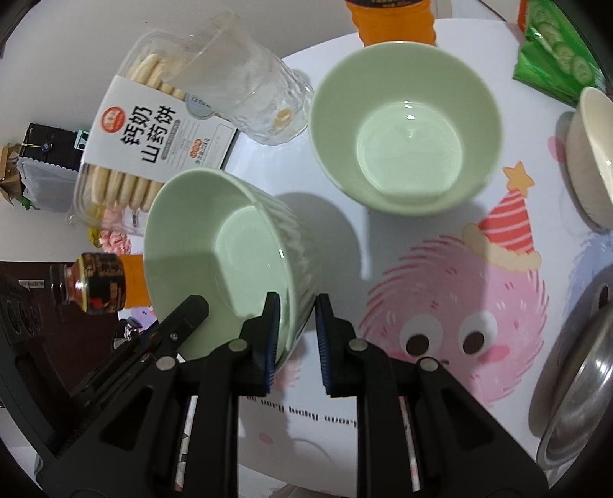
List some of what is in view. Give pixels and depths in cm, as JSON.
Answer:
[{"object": "plain green bowl", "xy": [406, 126], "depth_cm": 15.4}]

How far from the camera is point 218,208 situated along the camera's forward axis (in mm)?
152

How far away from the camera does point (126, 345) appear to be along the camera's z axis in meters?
0.128

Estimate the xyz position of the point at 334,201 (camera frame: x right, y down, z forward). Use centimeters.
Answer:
(3.0, -3.1, 18.0)

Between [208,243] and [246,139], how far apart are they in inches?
4.98

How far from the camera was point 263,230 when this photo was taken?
15.4 centimetres

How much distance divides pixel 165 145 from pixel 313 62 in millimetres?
173

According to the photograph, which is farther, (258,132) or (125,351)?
(258,132)

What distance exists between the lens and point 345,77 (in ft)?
0.410

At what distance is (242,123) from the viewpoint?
178 millimetres

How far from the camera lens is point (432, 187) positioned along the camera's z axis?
145mm

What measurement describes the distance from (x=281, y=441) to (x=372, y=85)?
0.338 m

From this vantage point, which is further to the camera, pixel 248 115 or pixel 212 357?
pixel 248 115

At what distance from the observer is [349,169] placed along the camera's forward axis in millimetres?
151

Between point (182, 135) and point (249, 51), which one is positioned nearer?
point (249, 51)

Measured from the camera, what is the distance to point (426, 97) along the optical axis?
132mm

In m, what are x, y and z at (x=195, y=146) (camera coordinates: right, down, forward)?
(-0.100, -0.093, 0.207)

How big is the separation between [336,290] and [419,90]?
0.165m
